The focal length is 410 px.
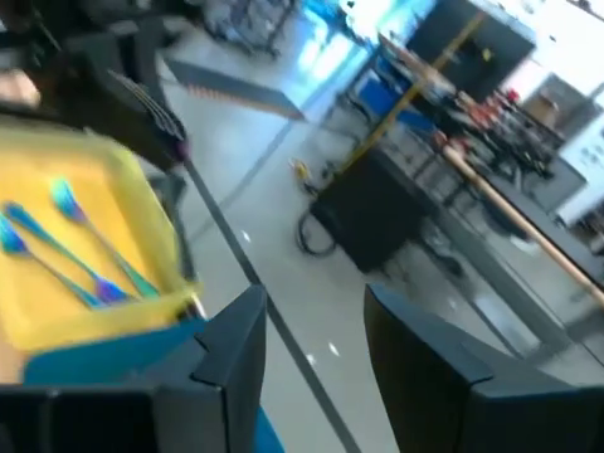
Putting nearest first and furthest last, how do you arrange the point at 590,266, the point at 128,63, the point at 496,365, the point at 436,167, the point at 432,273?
the point at 496,365, the point at 128,63, the point at 590,266, the point at 436,167, the point at 432,273

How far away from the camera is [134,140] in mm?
231

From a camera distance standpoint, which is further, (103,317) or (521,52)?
(521,52)

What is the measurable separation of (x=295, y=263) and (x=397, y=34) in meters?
1.859

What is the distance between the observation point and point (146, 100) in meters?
0.228

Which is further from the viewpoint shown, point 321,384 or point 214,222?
point 214,222

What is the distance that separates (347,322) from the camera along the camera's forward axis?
2100mm

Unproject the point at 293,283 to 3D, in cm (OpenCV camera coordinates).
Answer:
(-4.5, 28.9, 206.2)

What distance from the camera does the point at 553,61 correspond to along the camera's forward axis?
11.923ft

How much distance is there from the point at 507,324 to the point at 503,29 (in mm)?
1818

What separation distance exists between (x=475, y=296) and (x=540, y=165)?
93.6 cm

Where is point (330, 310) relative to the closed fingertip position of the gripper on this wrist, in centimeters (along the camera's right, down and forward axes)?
(13.6, 40.9, 198.3)

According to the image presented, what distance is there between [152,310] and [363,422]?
151.7 cm

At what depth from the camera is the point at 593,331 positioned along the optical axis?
6.936 ft

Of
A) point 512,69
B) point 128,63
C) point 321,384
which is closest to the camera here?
point 128,63

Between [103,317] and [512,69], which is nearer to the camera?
[103,317]

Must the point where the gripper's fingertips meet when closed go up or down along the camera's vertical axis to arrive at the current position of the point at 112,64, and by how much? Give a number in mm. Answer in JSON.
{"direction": "up", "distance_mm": 105}

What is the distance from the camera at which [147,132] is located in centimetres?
22.5

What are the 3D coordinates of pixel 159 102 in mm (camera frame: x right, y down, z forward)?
(-84, -72, 234)

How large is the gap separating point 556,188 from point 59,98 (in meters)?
3.319

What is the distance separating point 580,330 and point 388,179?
4.111 ft

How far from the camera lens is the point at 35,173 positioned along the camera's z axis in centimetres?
49.5

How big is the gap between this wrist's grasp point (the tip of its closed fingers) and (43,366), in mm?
303

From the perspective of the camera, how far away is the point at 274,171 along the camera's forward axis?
2.796 m

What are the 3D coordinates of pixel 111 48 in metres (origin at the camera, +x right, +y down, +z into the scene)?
(-0.101, -0.094, 0.209)

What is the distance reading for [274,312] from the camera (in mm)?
1840

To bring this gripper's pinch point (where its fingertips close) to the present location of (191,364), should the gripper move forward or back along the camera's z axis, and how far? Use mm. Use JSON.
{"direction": "back", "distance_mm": 47}
